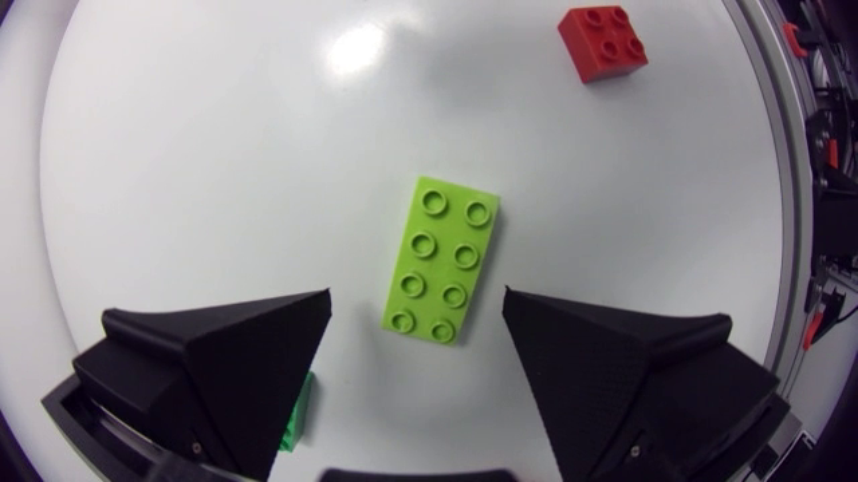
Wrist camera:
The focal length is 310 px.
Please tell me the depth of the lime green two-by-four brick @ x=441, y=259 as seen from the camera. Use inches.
4.6 in
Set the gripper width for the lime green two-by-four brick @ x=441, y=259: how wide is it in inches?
1.3 in
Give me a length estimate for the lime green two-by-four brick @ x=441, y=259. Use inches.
2.6 in
